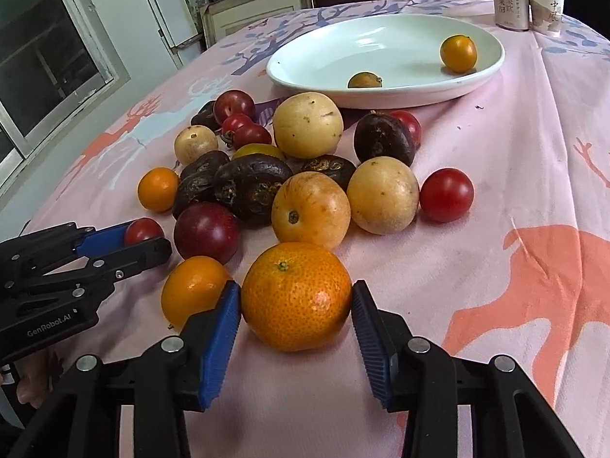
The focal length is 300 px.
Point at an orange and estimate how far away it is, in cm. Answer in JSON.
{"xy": [296, 288], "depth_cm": 10.6}
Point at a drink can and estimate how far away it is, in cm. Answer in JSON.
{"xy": [507, 7], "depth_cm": 30.1}
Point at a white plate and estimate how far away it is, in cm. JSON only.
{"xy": [399, 48], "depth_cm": 31.5}
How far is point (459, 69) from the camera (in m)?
0.235
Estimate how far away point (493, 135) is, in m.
0.181
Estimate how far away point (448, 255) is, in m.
0.133
